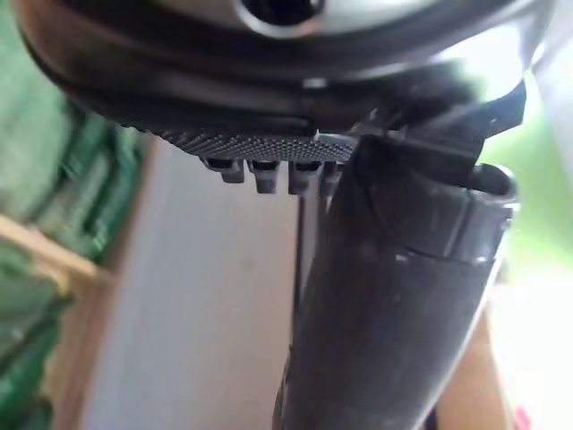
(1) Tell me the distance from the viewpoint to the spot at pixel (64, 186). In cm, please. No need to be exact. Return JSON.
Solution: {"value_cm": 36}
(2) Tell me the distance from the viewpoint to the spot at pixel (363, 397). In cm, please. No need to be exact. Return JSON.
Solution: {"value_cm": 7}
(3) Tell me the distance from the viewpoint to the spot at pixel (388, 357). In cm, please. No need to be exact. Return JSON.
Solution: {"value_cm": 6}
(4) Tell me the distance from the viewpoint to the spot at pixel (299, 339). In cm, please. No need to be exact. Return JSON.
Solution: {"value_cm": 8}
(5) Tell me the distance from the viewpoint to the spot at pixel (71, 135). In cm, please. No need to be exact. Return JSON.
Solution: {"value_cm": 36}
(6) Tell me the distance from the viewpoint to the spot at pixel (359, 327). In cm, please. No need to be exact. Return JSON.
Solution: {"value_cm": 6}
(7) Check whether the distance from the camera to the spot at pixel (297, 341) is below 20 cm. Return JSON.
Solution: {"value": true}
